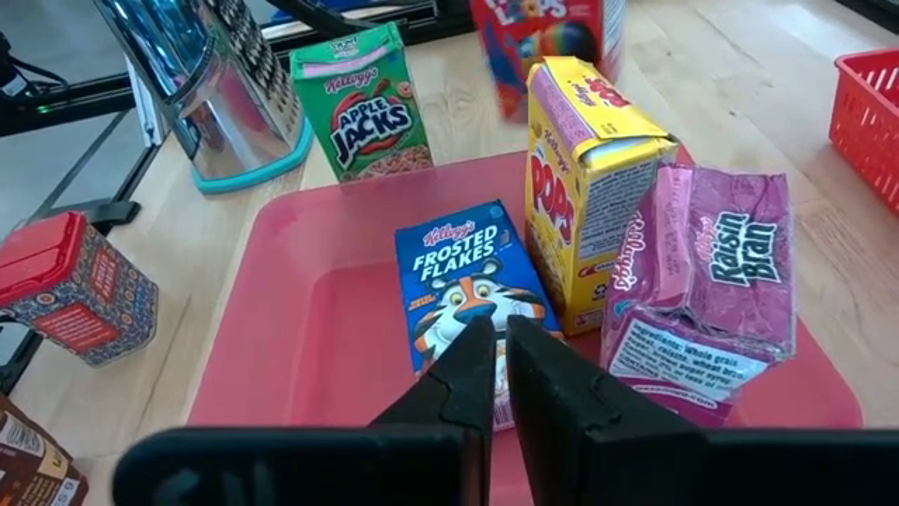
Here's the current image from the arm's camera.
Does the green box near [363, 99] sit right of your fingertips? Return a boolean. false
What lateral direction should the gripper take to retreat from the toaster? right
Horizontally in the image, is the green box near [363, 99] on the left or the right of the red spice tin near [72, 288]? right
